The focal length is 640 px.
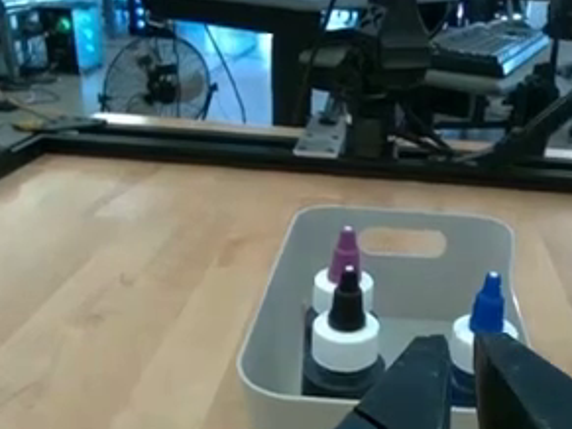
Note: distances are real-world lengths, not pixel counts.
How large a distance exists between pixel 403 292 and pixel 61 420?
220mm

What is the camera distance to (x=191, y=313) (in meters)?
0.46

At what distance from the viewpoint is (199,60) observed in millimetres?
3563

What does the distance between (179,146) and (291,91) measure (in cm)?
45.0

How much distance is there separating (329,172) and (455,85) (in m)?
0.34

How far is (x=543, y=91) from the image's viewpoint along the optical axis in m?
0.86

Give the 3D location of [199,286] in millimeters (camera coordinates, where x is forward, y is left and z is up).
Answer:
(500, 63, -55)

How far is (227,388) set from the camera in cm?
38.5

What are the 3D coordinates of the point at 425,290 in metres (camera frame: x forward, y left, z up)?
(0.431, -0.096, -0.052)

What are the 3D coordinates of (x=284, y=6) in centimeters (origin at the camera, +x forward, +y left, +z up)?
(112.3, -0.1, 35.6)

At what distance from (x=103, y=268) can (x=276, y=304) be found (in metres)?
0.23

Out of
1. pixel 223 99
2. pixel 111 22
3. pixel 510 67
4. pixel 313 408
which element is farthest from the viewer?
pixel 111 22

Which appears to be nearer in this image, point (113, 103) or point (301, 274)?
point (301, 274)

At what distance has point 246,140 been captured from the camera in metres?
0.79

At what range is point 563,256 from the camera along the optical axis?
54.0 cm

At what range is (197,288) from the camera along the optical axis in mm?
497

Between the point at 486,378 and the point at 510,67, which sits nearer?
the point at 486,378

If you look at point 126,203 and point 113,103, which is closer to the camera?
point 126,203

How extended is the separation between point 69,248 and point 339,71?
33.2cm

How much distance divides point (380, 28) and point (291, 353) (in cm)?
39.8

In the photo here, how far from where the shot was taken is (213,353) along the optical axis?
0.42 meters

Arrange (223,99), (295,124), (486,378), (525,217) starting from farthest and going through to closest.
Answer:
(223,99) → (295,124) → (525,217) → (486,378)

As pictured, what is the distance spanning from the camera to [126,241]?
1.887ft
